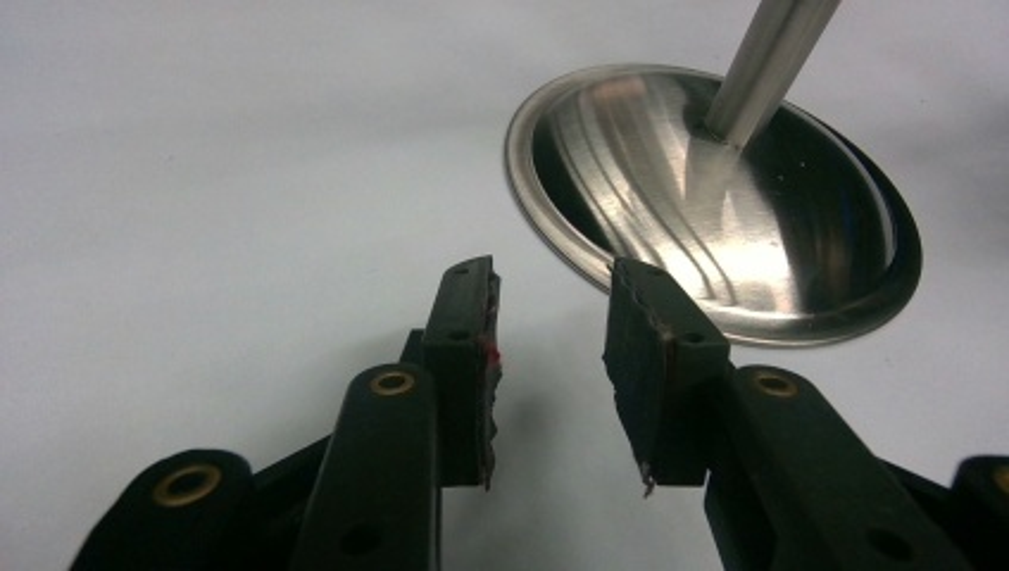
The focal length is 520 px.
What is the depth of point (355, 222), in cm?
15.6
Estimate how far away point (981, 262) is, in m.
0.18
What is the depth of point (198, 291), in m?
0.13
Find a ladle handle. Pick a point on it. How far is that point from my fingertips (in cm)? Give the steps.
Where the fingertips would meet: pixel (550, 295), depth ≈ 11.2 cm
Ladle handle: pixel (734, 110), depth ≈ 16.9 cm
Ahead = object depth - fingertip depth = 16.9 - 11.2 = 5.7 cm
Right of the fingertips ≈ 6.6 cm
Down from the fingertips ≈ -6.0 cm
Distance = √(ahead² + right² + down²) = √(5.7² + 6.6² + (-6.0)²) = 10.6 cm
